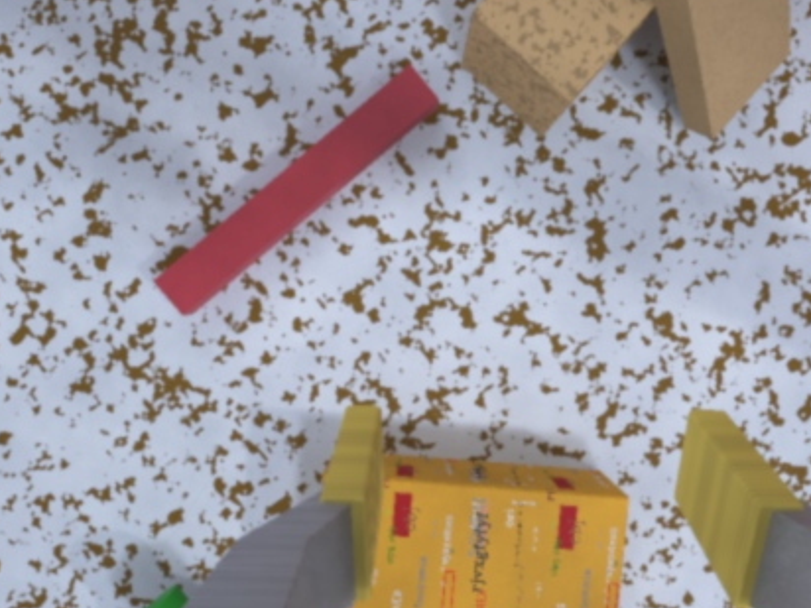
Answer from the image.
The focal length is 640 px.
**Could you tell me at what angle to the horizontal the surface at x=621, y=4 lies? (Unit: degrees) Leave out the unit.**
0

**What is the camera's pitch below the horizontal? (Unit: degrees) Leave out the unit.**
89

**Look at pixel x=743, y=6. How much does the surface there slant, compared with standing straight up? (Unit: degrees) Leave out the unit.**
40

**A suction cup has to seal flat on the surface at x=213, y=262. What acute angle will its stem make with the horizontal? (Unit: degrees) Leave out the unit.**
90

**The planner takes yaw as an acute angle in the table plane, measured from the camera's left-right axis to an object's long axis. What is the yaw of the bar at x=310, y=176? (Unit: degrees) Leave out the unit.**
40

